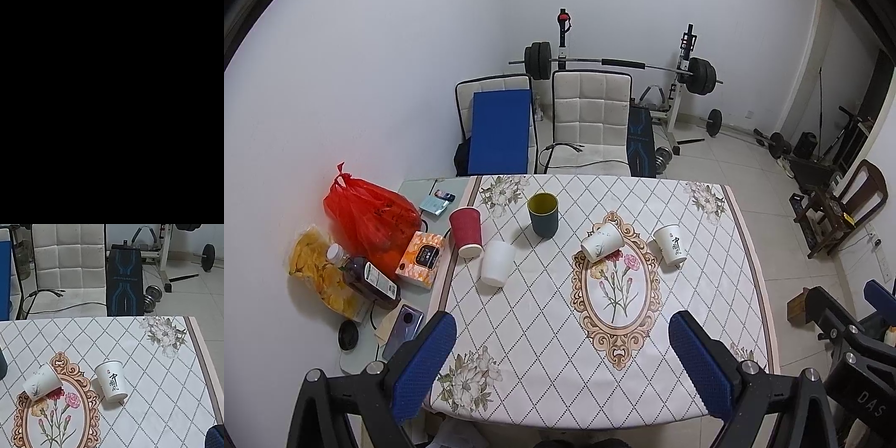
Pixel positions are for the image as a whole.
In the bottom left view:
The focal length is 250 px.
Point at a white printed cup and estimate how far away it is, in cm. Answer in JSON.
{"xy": [41, 381], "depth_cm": 57.3}
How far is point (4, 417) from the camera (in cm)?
56.3
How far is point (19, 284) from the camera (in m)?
1.306
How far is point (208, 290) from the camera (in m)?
2.111
